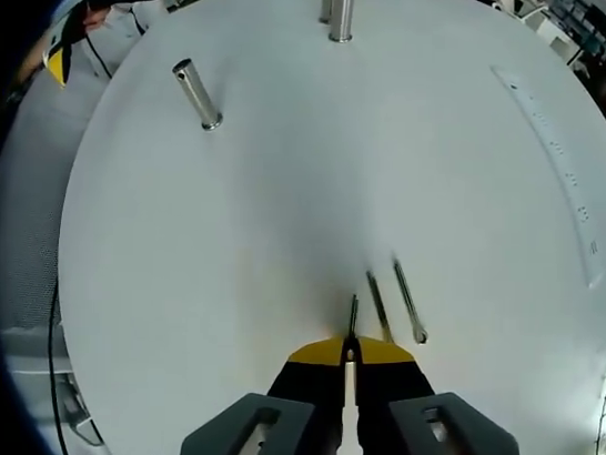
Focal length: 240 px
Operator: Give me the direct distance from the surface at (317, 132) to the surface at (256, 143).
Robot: 4.4 cm
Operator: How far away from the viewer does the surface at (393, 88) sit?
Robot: 16.5 cm
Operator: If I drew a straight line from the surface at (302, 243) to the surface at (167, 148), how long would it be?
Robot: 14.3 cm
